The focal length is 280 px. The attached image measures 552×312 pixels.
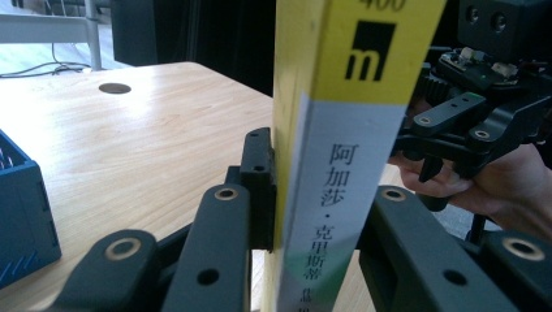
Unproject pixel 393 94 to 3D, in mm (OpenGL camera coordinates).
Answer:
(20, 11, -48)

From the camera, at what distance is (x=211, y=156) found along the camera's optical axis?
1.236 ft

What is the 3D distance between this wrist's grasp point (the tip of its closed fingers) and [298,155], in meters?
0.05

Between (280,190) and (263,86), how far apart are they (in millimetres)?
1620

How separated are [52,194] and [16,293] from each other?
0.331ft

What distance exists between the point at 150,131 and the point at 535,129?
1.303 ft

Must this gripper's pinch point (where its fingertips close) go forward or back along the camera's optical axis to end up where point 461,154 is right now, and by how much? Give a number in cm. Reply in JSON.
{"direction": "forward", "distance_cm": 2.9}

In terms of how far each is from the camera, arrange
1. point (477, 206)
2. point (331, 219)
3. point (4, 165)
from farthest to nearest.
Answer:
point (477, 206) > point (4, 165) > point (331, 219)

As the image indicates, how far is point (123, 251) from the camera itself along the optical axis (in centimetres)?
5.9

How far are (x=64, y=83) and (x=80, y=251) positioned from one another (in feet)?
1.16

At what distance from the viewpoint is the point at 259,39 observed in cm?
152.4

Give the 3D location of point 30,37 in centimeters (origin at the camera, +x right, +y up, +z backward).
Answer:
(-130.4, 63.5, -149.2)

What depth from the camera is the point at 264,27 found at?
148.6 centimetres

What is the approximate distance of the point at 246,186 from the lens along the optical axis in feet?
0.27

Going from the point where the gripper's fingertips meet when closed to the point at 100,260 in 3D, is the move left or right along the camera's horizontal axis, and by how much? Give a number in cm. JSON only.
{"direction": "left", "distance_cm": 3.9}

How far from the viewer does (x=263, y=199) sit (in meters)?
0.08

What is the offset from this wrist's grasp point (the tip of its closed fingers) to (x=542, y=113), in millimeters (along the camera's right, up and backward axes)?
(133, 17, -37)

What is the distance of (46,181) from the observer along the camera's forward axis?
27.7cm

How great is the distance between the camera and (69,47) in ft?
7.04

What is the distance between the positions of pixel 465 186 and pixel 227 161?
26.4 centimetres

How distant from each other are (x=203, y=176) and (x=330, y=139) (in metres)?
0.30

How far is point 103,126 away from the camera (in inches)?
14.82

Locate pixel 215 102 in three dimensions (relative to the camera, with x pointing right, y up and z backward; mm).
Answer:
(-112, 101, -524)

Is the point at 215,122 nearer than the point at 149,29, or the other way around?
the point at 215,122

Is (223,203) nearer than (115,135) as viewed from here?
Yes

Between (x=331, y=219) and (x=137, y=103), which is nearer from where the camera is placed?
(x=331, y=219)

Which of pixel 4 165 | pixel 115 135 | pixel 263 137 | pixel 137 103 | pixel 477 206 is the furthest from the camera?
pixel 137 103
